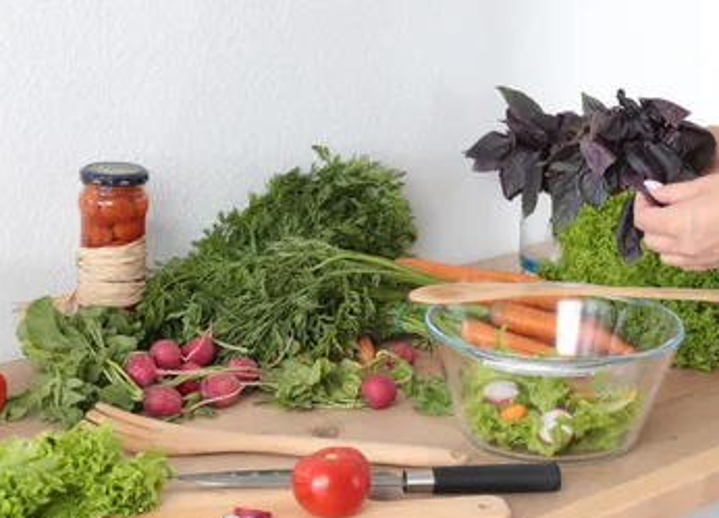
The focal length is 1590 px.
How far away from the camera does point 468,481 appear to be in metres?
1.37

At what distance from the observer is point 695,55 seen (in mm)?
2428

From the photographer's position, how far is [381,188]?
189 centimetres

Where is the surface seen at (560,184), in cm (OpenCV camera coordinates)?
(18, -7, 145)

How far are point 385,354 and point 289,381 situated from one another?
0.16 meters

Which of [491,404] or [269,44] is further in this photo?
[269,44]

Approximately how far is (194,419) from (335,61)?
55 cm

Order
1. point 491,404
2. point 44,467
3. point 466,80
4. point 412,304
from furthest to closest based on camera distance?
1. point 466,80
2. point 412,304
3. point 491,404
4. point 44,467

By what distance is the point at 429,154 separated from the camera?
2078mm

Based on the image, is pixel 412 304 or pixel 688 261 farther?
pixel 412 304

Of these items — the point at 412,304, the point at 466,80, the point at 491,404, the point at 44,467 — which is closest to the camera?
the point at 44,467

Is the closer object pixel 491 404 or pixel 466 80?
pixel 491 404

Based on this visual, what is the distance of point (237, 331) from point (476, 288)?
26cm

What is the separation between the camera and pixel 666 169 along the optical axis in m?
1.40

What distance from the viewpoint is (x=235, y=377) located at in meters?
1.62

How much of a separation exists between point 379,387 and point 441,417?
0.07m

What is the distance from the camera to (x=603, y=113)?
4.69 feet

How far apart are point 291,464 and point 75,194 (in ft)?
1.44

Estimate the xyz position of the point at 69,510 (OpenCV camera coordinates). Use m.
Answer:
(-0.23, 0.20, 1.27)

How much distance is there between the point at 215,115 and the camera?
1822 mm

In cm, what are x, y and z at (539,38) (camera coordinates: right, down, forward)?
(25, -30, 217)

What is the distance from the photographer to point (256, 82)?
185 centimetres

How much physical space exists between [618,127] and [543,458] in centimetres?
32
